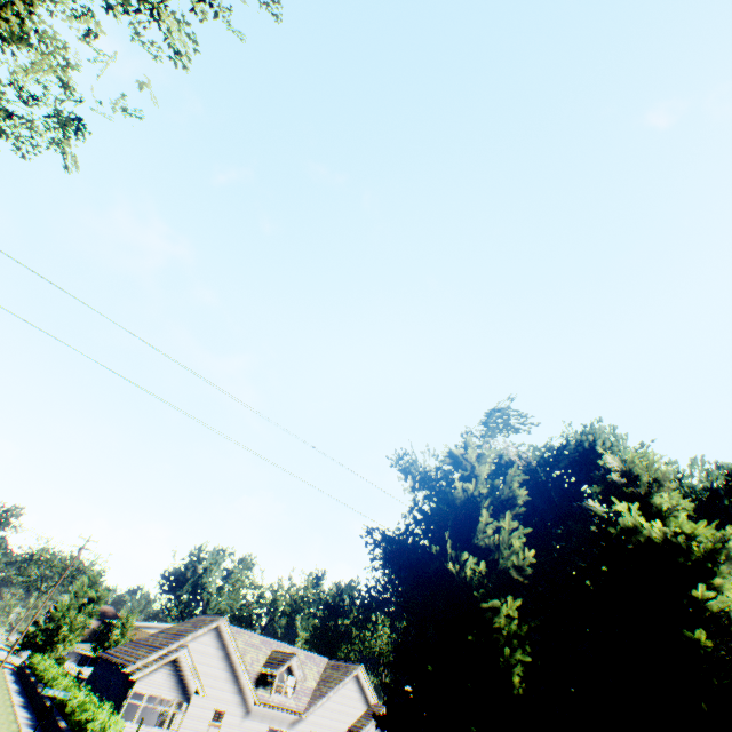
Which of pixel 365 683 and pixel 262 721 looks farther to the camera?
pixel 365 683

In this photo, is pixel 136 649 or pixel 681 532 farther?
pixel 136 649

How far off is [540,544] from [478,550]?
2.99m

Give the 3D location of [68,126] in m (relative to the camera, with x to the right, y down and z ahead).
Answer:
(-12.03, -9.67, 14.77)

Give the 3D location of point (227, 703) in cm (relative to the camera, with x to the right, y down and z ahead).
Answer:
(-1052, 2560, 2772)

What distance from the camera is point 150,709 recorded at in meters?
32.0

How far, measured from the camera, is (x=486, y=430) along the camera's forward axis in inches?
545

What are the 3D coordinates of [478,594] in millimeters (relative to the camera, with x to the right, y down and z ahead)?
(2288, 4634, 7434)

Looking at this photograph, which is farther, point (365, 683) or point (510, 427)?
point (365, 683)

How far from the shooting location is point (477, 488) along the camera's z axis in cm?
907

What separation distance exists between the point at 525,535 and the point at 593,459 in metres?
3.19

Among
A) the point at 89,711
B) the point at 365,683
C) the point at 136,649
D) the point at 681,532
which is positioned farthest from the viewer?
the point at 365,683

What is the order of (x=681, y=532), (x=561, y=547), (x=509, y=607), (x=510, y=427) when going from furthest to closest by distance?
1. (x=510, y=427)
2. (x=561, y=547)
3. (x=509, y=607)
4. (x=681, y=532)

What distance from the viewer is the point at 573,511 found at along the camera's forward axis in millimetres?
11062

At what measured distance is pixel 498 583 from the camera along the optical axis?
26.8 feet

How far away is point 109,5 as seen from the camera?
8.97m

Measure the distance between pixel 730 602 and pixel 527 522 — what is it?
7094 millimetres

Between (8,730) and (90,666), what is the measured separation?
5071 centimetres

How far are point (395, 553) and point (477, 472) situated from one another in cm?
515

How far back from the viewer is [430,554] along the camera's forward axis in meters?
8.52

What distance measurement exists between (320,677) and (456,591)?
123 feet

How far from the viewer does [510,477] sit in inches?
373

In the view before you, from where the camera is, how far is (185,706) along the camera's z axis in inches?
1030
